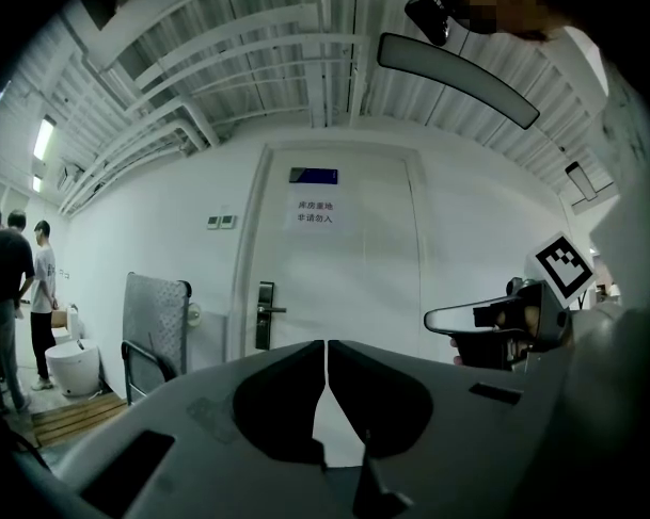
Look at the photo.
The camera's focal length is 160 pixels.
**Question:** please estimate depth for the white sign near (x=314, y=212)
(in meters)
**Answer:** 0.836 m.

**Question:** Would you say the point at (x=258, y=314) lies more than 1.7 m from where the camera is? (Y/N)
**Answer:** N.

**Question:** Straight-line distance, the white sign near (x=314, y=212) to the point at (x=258, y=314)? (in meters)
**Answer:** 0.589 m.

**Question:** Quick sanity check: the point at (x=408, y=150) more than 2 m out from the camera? (Y/N)
**Answer:** N.

**Question:** In terms of distance from the camera, does the point at (x=254, y=258) exceed the point at (x=185, y=167)? (Y/N)
**Answer:** N.

